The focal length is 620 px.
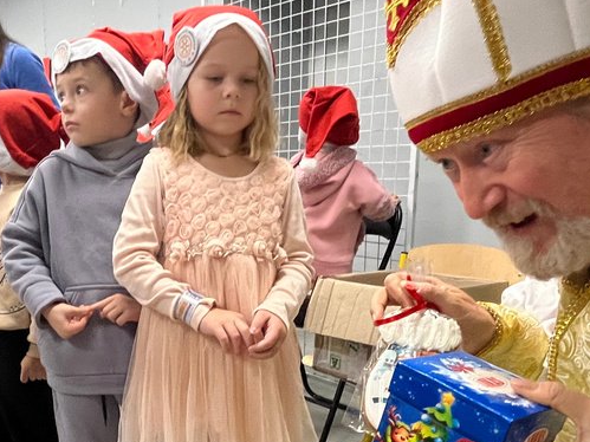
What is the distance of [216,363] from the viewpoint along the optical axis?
4.14 ft

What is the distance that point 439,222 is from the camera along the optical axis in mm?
2684

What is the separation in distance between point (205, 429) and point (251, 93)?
2.36 ft

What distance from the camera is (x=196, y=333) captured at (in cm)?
126

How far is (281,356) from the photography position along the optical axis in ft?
4.45

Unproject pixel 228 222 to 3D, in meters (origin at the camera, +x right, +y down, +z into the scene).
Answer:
(-0.15, 0.01, 1.32)

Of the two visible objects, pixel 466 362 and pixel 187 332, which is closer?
pixel 466 362

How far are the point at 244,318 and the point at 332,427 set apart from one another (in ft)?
5.04

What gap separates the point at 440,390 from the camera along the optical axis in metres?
0.67

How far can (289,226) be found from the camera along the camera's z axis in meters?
1.41

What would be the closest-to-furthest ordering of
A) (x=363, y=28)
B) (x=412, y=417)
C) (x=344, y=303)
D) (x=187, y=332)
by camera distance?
(x=412, y=417), (x=187, y=332), (x=344, y=303), (x=363, y=28)

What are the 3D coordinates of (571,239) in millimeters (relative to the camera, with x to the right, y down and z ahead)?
(308, 29, 805)

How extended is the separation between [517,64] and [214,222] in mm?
724

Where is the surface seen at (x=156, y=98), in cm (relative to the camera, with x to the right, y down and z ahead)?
(-35, -29, 150)

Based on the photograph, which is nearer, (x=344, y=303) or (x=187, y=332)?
(x=187, y=332)

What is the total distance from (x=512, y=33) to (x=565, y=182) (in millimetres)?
172

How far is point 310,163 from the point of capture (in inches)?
97.3

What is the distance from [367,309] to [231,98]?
738 millimetres

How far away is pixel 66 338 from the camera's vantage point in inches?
51.2

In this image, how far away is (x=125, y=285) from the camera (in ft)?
4.12

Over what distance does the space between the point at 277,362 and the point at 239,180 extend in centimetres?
41

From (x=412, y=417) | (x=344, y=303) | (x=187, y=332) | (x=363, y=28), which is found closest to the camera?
(x=412, y=417)
